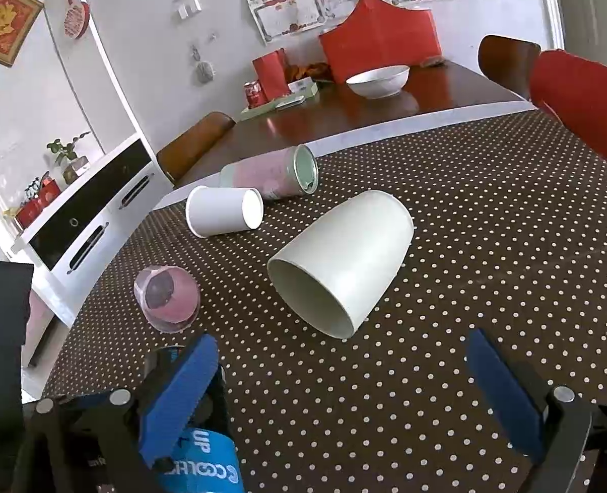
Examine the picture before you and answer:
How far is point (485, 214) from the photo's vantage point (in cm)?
26.1

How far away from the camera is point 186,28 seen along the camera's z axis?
1100mm

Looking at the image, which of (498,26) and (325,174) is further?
(498,26)

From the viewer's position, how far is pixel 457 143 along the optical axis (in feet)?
1.260

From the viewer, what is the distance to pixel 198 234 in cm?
41.6

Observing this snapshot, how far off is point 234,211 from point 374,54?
89.3cm

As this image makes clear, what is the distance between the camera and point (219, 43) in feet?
3.750

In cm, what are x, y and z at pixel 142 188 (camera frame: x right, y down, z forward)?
(-86.5, -30.2, 147.1)

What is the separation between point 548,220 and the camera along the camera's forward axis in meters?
0.218

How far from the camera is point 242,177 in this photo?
1.377 ft

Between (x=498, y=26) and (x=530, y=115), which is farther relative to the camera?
(x=498, y=26)

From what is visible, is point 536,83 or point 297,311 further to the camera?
point 536,83

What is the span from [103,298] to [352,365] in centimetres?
43.9

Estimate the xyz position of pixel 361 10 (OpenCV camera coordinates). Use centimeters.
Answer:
(16.9, -80.6, 82.0)

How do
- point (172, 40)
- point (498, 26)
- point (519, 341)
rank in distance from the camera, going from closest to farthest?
1. point (519, 341)
2. point (498, 26)
3. point (172, 40)

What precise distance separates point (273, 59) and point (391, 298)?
1.140 meters

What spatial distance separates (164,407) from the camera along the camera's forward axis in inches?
2.95

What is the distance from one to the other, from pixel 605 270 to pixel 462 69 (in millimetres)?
807

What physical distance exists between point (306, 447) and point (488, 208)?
0.875 ft

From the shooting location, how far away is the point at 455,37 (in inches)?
37.52

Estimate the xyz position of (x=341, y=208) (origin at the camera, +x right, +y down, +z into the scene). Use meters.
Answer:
(0.029, -0.029, 0.233)

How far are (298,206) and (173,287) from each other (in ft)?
0.629

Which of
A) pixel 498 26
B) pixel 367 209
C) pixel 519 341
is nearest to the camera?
pixel 519 341
